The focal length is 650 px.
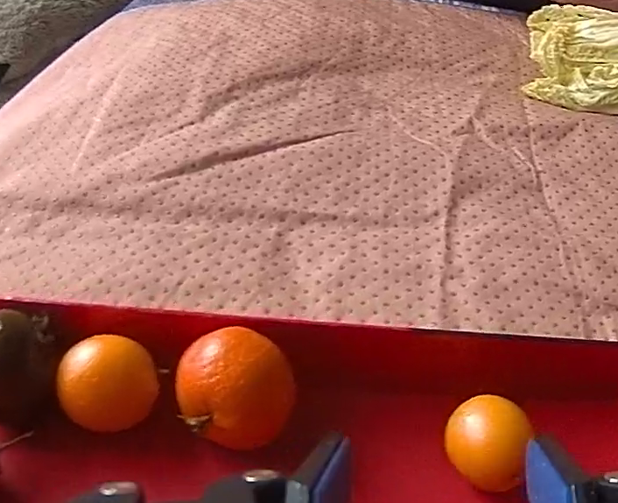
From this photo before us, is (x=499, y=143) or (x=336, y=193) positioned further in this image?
(x=499, y=143)

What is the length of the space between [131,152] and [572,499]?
290 millimetres

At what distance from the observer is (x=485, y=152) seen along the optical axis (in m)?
0.352

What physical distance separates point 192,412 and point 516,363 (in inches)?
4.61

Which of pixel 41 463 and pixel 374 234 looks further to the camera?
pixel 374 234

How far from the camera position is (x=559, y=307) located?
0.907 feet

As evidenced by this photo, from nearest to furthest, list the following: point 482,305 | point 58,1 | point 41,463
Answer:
point 41,463, point 482,305, point 58,1

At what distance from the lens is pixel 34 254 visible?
28.5cm

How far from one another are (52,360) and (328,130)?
20.6 centimetres

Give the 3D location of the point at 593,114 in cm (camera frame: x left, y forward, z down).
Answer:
(-18.3, 39.1, -9.3)

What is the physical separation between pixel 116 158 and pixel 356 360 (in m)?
0.179

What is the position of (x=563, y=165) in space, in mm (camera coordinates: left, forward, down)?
(-144, 352, -51)

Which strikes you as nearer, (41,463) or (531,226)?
(41,463)

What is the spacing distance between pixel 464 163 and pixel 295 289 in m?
0.125

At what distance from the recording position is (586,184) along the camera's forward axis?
0.341 m

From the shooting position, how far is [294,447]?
0.218 meters

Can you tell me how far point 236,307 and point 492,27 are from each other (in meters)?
0.331

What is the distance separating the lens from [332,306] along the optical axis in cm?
27.5

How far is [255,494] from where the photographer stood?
0.334 ft

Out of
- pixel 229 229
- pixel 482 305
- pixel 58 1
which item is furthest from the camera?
pixel 58 1

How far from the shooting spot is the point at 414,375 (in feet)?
0.760

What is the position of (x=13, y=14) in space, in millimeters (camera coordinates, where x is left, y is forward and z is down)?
(359, 678, -276)

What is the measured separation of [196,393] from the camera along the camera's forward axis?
0.202 m
